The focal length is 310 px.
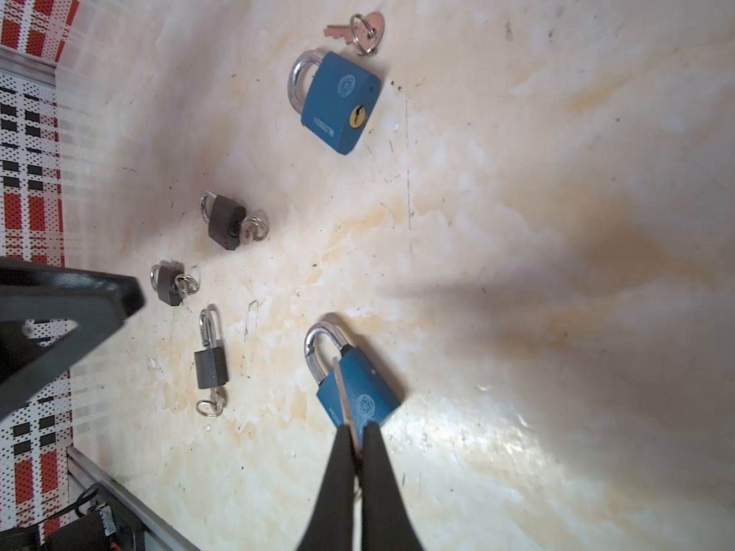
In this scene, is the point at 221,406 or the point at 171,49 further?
the point at 171,49

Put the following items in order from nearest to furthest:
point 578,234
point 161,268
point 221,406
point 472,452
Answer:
point 578,234 → point 472,452 → point 221,406 → point 161,268

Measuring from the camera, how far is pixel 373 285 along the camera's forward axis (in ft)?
0.52

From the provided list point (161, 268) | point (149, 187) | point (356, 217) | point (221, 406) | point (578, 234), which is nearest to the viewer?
point (578, 234)

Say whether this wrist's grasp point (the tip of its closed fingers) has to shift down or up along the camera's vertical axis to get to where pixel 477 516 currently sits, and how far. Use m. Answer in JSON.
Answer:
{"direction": "down", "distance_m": 0.046}

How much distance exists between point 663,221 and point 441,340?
0.08 meters

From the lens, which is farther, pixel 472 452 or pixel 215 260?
pixel 215 260

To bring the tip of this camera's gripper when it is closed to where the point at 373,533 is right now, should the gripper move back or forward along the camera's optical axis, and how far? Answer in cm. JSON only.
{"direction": "back", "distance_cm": 3.7}

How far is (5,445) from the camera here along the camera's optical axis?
1.743 feet

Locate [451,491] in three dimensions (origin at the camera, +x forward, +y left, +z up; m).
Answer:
(0.139, -0.036, -0.089)

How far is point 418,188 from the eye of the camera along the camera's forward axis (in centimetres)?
14.3

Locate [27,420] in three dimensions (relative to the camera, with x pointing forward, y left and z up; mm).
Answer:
(557, 644, -257)

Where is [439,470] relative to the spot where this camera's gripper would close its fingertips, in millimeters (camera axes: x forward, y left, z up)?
(47, -38, -33)

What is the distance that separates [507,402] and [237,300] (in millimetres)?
190

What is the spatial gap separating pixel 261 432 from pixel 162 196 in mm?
242

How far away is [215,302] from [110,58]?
1.312 feet

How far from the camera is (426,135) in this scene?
5.53 inches

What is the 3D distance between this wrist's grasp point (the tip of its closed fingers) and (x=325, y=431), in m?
0.10

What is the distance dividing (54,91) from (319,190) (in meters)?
0.88

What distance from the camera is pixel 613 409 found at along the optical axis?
106 mm

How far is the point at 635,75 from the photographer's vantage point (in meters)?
0.10

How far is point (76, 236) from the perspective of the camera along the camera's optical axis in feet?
1.70

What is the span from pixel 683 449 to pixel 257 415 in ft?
0.71

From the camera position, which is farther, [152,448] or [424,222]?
[152,448]

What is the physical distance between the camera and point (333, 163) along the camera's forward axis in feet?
0.57

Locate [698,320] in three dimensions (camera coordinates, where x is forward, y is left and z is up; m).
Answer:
(0.095, -0.096, -0.012)

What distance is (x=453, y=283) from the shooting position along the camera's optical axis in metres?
0.14
